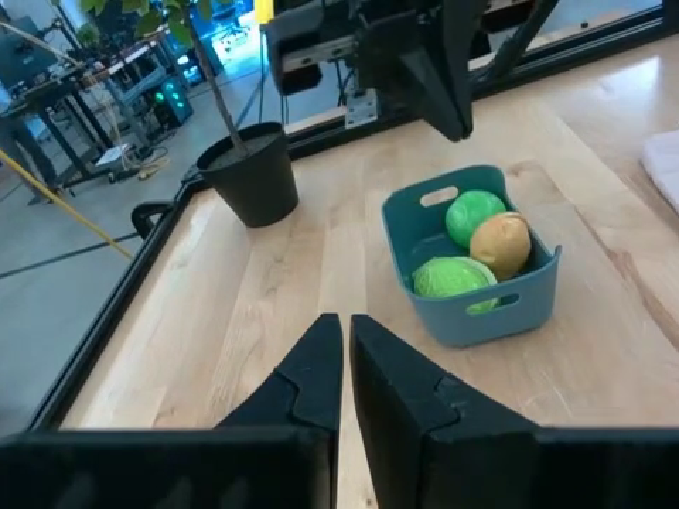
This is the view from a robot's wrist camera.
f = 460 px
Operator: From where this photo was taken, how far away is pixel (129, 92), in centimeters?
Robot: 434.5 centimeters
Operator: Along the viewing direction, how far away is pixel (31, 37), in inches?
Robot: 142.4 inches
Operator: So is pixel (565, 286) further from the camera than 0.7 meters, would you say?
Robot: no
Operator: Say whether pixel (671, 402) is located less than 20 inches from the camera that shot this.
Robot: yes
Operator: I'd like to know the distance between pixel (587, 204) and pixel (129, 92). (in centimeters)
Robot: 479.9 centimeters
